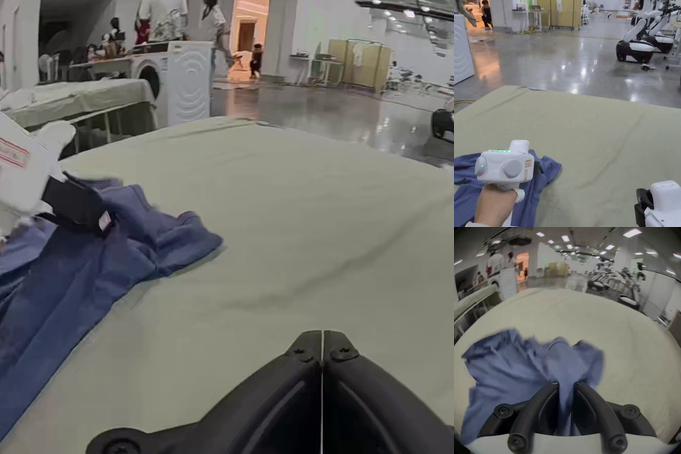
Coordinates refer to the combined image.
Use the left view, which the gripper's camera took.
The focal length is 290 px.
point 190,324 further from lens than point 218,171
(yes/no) no
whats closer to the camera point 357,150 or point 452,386 It's point 452,386.
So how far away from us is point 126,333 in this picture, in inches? Approximately 12.5 in.
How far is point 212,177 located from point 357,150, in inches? Estimated: 19.5 in.
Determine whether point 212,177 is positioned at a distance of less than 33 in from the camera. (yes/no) yes
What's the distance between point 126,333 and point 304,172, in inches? Close to 21.0 in.
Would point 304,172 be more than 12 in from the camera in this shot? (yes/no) yes
